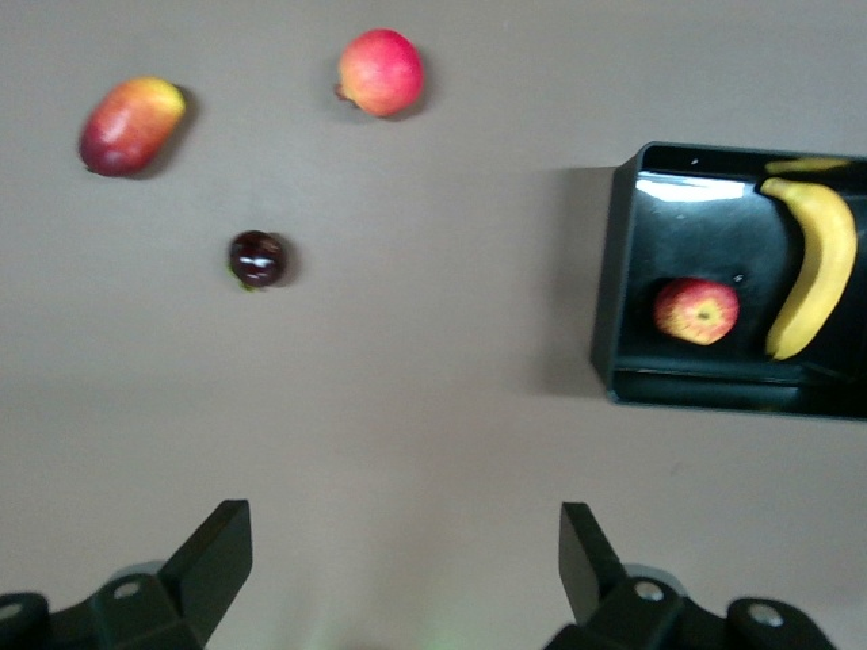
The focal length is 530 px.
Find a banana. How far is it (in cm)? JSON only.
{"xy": [822, 215], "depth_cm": 52.0}
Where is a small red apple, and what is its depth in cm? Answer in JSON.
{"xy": [696, 310], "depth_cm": 51.3}
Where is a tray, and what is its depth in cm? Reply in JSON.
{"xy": [687, 210], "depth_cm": 55.9}
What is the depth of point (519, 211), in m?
0.56
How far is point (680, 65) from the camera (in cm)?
53.1
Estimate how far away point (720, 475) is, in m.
0.62
